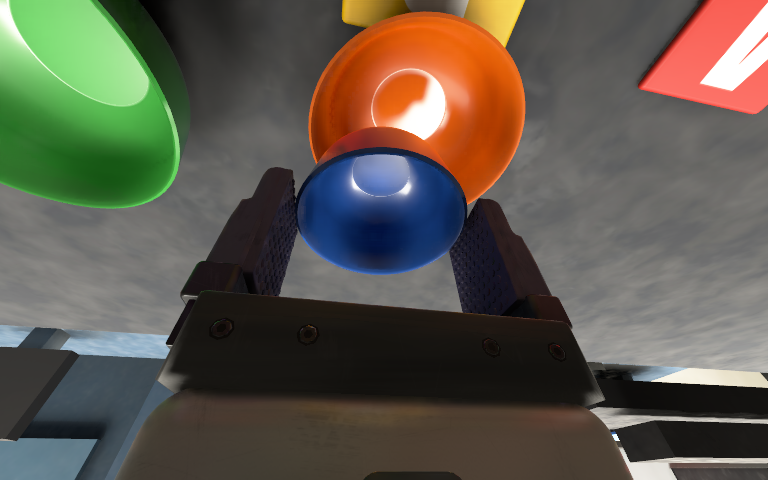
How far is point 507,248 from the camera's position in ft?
0.34

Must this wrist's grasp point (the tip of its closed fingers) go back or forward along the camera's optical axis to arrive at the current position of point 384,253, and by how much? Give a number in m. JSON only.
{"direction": "forward", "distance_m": 0.033}

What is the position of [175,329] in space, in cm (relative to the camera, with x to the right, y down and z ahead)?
(-4.8, 2.0, 6.3)

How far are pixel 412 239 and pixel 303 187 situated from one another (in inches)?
2.91

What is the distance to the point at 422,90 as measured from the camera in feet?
0.60

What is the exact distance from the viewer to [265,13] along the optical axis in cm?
15.9

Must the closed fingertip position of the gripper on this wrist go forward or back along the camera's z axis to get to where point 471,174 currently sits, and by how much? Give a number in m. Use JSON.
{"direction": "forward", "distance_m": 0.061}

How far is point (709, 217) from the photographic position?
280 mm

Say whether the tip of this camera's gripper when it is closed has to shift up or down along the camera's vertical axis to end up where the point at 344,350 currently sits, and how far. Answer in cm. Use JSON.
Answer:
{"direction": "down", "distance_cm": 3.5}

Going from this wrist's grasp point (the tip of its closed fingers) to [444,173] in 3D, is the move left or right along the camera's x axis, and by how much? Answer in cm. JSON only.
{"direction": "right", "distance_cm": 2.5}

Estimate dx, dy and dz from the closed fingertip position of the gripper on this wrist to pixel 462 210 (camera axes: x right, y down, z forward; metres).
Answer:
(0.036, -0.002, -0.007)

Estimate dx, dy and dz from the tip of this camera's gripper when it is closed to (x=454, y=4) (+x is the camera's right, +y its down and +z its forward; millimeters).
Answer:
(40, -119, 21)

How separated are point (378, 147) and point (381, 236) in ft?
0.25

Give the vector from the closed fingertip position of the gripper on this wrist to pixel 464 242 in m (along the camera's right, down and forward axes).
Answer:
(0.039, 0.013, 0.001)

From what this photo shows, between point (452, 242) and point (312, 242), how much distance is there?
0.07m

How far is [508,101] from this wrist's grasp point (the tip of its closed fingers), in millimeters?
97

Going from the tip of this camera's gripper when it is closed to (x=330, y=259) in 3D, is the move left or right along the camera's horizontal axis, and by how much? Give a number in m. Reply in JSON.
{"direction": "left", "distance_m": 0.028}

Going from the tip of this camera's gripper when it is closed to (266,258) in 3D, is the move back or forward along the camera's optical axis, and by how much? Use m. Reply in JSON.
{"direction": "back", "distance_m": 0.043}

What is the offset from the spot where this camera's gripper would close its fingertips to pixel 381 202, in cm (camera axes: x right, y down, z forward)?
(-0.1, -1.2, 4.2)

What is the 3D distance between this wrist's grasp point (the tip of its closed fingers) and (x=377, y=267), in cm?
3.9
